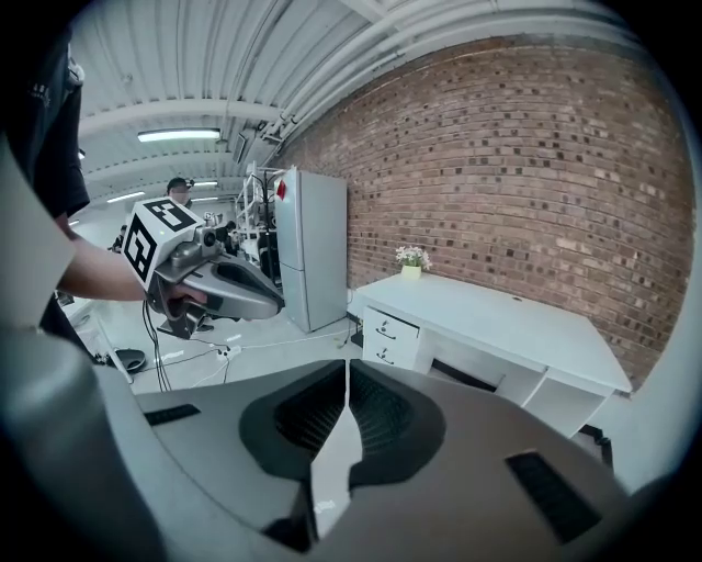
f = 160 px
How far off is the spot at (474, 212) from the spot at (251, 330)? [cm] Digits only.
227.1
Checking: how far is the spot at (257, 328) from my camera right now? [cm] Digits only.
171.6
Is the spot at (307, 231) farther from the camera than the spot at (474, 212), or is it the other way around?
spot at (307, 231)
